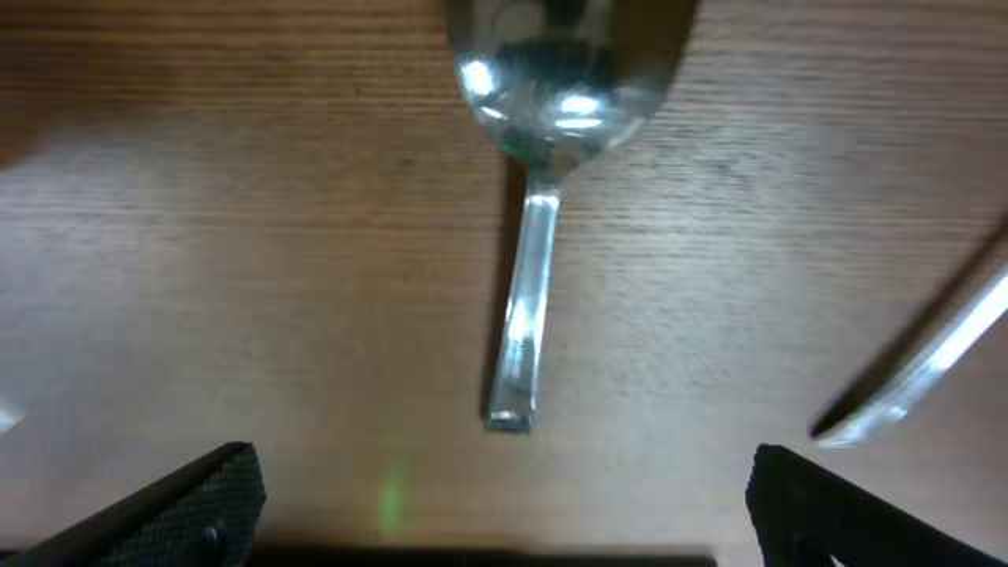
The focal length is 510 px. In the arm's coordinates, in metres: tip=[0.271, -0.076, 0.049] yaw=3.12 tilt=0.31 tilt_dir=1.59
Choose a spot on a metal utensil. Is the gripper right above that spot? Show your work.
Metal utensil: at (970, 306)
Going straight down, the gripper lands at: (497, 259)
Offset right in the picture ≈ 0.138 m
Offset up in the picture ≈ -0.016 m
Picture right, in the arm's axes = (cos(yaw), sin(yaw)) = (cos(3.12), sin(3.12)) = (-1.000, 0.022)
Picture up, in the arm's axes = (-sin(yaw), cos(yaw)) = (-0.022, -1.000)
Move = offset right * picture right + offset up * picture up = 0.138 * (-1.000, 0.022) + (-0.016) * (-0.022, -1.000) = (-0.138, 0.019) m
Target = tip + move = (0.271, -0.076) + (-0.138, 0.019) = (0.133, -0.057) m
Distance to move = sqrt((-0.138)^2 + 0.019^2) = 0.139 m
Lined up (within 0.02 m)? 0.139 >= 0.02, so no
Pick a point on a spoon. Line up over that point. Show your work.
Spoon: at (564, 62)
Going straight down, the gripper lands at: (497, 259)
Offset right in the picture ≈ 0.012 m
Offset up in the picture ≈ 0.058 m
Picture right, in the arm's axes = (cos(yaw), sin(yaw)) = (cos(3.12), sin(3.12)) = (-1.000, 0.022)
Picture up, in the arm's axes = (-sin(yaw), cos(yaw)) = (-0.022, -1.000)
Move = offset right * picture right + offset up * picture up = 0.012 * (-1.000, 0.022) + 0.058 * (-0.022, -1.000) = (-0.013, -0.058) m
Target = tip + move = (0.271, -0.076) + (-0.013, -0.058) = (0.258, -0.134) m
Distance to move = sqrt((-0.013)^2 + (-0.058)^2) = 0.059 m
Lined up already (within 0.02 m)? 0.059 >= 0.02, so no
